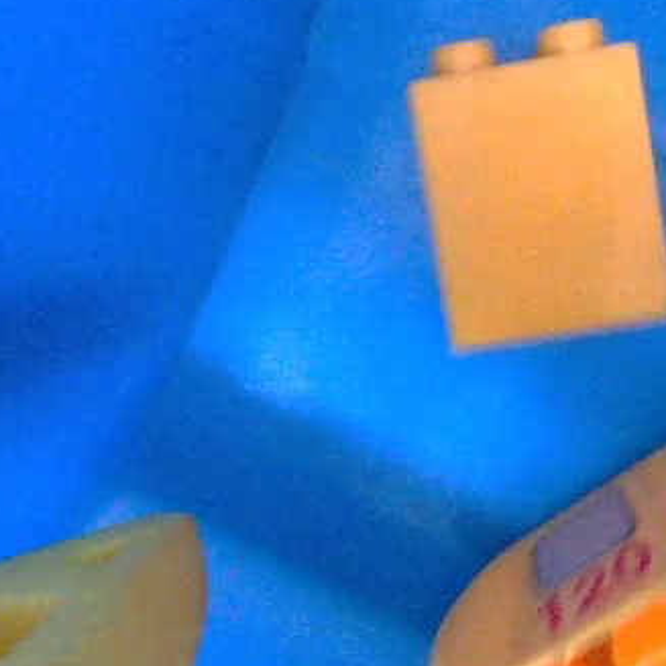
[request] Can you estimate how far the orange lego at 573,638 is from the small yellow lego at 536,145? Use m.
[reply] approx. 0.068 meters
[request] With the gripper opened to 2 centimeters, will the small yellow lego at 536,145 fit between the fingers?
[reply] no
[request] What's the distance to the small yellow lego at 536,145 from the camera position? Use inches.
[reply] approx. 4.3 inches
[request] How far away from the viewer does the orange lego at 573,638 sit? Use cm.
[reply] approx. 10.8 centimeters
